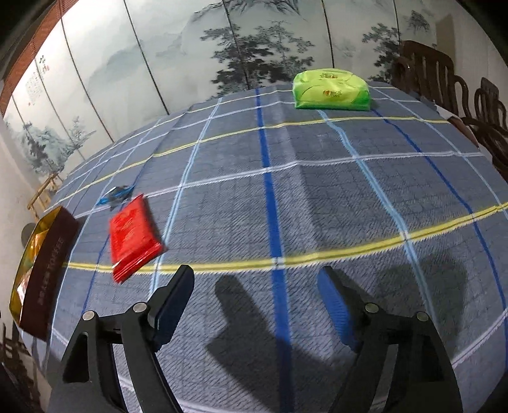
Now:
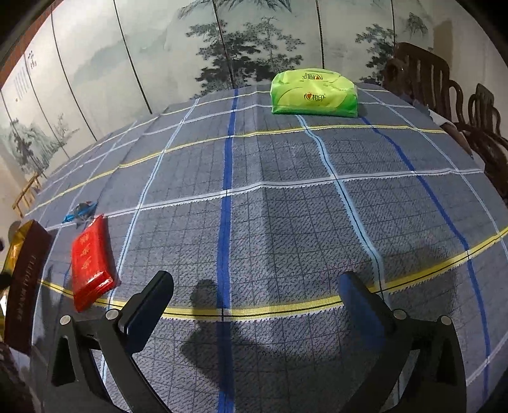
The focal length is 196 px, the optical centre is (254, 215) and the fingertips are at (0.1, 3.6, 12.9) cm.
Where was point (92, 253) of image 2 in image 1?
[134, 226]
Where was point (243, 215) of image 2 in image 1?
[285, 185]
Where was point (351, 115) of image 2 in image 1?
[365, 108]
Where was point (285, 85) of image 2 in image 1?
[305, 83]
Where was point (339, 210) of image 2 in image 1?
[363, 181]
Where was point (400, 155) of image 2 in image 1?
[409, 140]
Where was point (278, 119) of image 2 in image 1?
[302, 113]
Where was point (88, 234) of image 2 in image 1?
[128, 210]
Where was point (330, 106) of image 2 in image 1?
[346, 101]
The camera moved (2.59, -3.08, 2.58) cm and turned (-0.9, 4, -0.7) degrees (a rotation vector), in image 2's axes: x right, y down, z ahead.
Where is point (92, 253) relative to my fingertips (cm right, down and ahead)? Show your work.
Match in image 1: (134, 226)
Lens distortion: too large to triangulate
Depth ≈ 14.6 cm
Right of the camera ≈ -16.6 cm
Down from the camera ≈ 3.9 cm
From the fingertips = (right, down, depth) − fingertips = (-16.6, 3.9, 14.6) − (0.1, 3.6, 12.9) = (-16.7, 0.3, 1.7) cm
If I closed now, would that point be between the fingertips? no
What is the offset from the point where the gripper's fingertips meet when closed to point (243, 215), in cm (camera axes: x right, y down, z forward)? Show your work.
Match in image 1: (285, 185)
Lens distortion: small
With the camera's turn undone = (285, 185) rotated by (0.9, -4, 0.7) degrees = (272, 182)
Shift in y = 182 − 215 = -33 px
Pixels from centre = 182 − 215 = -33 px
Depth = (focal length × move down − pixels from centre × move ahead) ÷ shift = (196 × (-3.08) − (-33) × 2.58) ÷ (-33) = (-603.68 − (-85.14)) ÷ (-33) = -518.54 ÷ (-33) = 15.7 cm
Right of the camera = (x − centre x) × depth ÷ focal length = (243 − 254) × 15.7 ÷ 196 = -0.9 cm
Down from the camera = (y − centre y) × depth ÷ focal length = (215 − 215) × 15.7 ÷ 196 = 0.0 cm
From the fingertips = (right, down, depth) − fingertips = (-0.9, 0.0, 15.7) − (0.1, 3.6, 12.9) = (-1.0, -3.6, 2.8) cm
If I closed now, would that point be between the fingertips? no
